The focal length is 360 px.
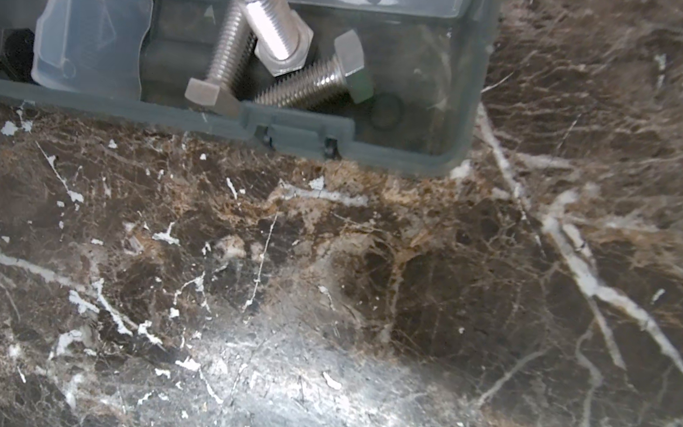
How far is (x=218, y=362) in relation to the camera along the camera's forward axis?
170mm

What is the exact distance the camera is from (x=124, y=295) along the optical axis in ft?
0.583

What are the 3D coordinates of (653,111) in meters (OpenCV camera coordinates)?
(0.118, -0.035, 0.158)

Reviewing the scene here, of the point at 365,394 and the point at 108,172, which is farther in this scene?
the point at 108,172

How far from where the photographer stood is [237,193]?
0.174m

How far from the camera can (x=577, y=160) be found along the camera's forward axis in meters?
0.159

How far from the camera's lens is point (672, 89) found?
0.516ft

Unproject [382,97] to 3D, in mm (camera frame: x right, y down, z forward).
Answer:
(17, -46, 167)

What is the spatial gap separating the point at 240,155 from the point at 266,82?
0.109 feet

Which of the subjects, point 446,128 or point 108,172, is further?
point 108,172

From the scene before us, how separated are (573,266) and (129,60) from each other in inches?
8.26

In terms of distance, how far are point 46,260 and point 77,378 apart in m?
0.063

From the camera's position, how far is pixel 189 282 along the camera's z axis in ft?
0.572

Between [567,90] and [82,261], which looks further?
[82,261]

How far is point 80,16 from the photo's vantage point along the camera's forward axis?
13.7 cm

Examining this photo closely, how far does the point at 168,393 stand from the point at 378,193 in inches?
5.54

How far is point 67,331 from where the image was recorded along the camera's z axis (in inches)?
7.10

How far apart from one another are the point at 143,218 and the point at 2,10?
0.136m

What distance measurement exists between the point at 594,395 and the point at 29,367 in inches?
11.03

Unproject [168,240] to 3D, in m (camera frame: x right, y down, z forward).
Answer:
(-0.088, 0.013, 0.177)

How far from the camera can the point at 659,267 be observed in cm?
15.4
